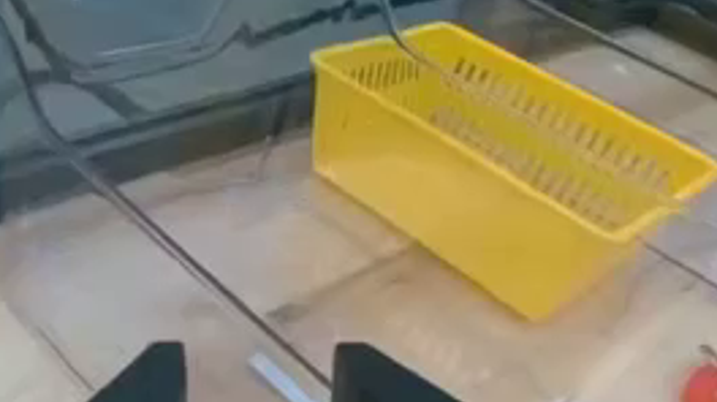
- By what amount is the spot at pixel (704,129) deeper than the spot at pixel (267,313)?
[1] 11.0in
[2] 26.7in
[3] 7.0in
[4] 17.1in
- 1
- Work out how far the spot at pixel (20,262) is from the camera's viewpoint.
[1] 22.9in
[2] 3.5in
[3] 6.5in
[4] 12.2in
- 4
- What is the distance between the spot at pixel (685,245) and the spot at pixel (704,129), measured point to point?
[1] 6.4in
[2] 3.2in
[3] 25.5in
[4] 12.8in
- 1
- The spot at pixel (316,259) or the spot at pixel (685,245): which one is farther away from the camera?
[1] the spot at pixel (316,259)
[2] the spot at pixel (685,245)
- 2
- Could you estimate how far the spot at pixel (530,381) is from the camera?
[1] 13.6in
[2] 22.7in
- 1
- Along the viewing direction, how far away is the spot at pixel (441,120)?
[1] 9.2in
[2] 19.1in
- 2
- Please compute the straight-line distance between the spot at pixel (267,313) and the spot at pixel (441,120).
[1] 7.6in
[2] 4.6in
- 1
